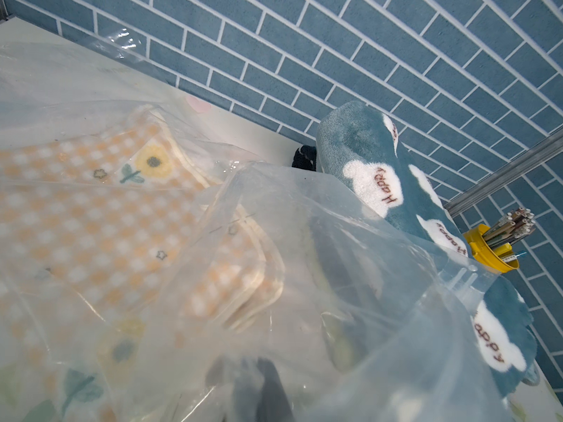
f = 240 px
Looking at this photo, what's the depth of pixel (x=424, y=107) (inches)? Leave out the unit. 23.0
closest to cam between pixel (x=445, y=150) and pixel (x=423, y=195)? pixel (x=423, y=195)
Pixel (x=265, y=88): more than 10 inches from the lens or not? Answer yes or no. yes
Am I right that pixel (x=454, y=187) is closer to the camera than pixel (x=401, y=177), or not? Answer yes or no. no
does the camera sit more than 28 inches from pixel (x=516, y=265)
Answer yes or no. no
